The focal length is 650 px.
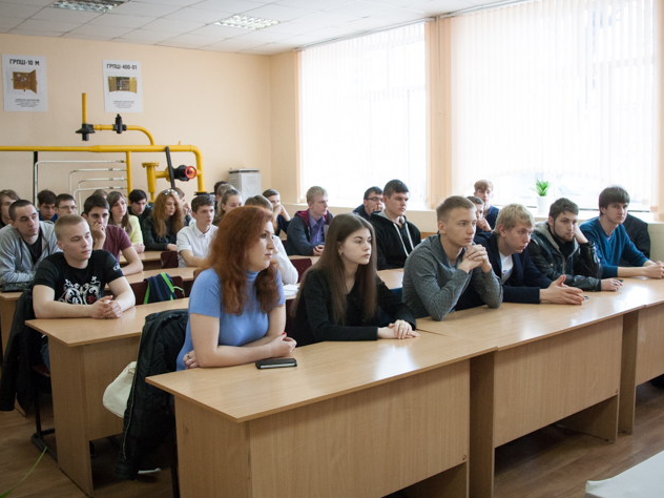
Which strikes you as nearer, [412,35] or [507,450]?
[507,450]

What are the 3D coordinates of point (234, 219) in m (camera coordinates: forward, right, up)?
(2.49, -0.37, 0.11)

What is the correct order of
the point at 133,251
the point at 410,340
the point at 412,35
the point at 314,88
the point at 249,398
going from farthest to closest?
the point at 314,88
the point at 412,35
the point at 133,251
the point at 410,340
the point at 249,398

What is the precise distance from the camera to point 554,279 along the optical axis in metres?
3.92

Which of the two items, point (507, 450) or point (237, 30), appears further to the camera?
point (237, 30)

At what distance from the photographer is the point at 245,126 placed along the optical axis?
32.6 ft

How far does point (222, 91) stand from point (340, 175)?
224 cm

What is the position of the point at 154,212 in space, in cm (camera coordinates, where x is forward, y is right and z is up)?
(647, -175, 36)

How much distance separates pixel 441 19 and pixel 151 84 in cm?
408

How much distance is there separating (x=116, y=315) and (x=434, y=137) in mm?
5156

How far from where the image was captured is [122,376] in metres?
2.75

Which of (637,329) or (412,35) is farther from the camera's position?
(412,35)

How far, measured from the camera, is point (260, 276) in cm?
262

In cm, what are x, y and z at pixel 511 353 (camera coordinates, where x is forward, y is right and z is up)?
(279, 77, -45)

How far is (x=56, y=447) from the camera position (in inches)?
134

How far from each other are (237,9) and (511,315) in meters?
5.14

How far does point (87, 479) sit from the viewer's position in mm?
2960

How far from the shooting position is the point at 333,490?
7.27 ft

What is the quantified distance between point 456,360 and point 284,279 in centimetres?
199

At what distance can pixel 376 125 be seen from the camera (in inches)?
334

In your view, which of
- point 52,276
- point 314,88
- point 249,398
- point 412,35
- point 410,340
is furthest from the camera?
point 314,88

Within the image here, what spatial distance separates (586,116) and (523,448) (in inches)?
153

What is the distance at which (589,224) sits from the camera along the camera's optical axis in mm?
4514
